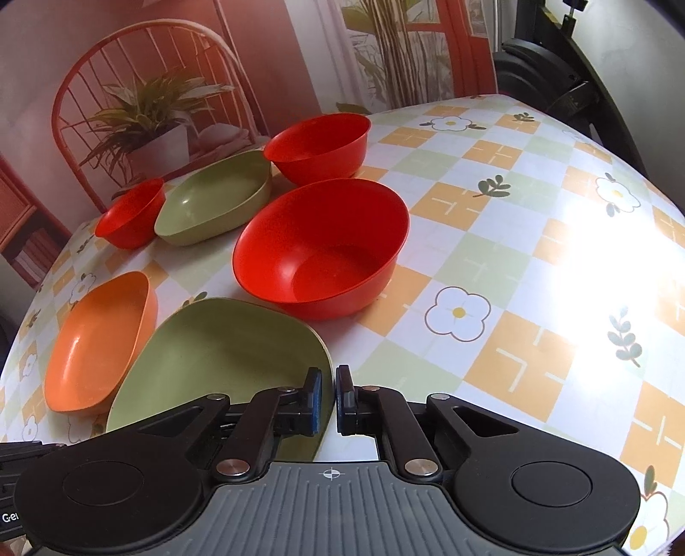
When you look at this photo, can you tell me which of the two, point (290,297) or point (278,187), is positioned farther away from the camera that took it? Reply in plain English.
That's point (278,187).
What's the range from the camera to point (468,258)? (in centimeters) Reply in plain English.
Around 23.7 centimetres.
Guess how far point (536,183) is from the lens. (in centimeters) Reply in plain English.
26.7 centimetres, roughly.
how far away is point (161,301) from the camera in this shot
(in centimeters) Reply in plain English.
Maybe 30.0 centimetres.
